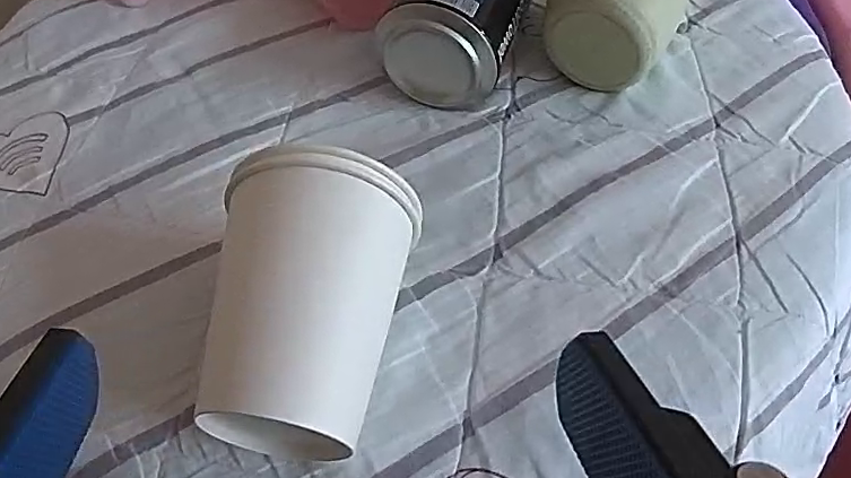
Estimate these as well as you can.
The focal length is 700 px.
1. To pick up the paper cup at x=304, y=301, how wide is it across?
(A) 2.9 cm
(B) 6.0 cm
B
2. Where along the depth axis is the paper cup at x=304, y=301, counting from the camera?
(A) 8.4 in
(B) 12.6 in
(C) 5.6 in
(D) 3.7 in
A
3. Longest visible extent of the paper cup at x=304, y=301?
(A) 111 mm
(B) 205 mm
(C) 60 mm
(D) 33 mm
A
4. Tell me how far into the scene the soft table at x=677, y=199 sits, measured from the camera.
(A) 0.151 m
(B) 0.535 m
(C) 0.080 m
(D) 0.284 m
D
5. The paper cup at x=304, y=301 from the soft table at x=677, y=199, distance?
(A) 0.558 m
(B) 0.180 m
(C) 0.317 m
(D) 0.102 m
B
